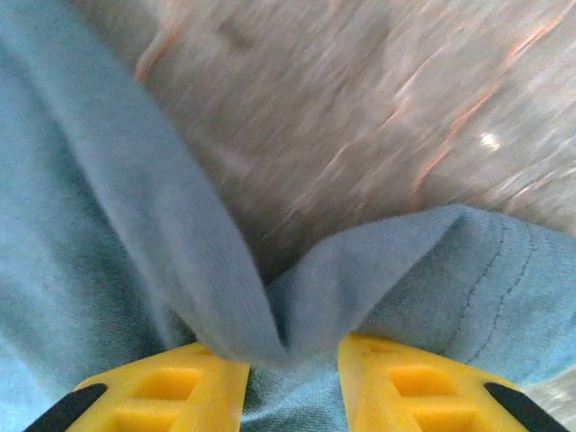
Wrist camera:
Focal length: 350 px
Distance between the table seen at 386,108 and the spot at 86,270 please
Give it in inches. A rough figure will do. roughly 3 inches
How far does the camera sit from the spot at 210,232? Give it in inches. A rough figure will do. roughly 3 inches
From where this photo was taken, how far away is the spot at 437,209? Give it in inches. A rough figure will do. roughly 3 inches
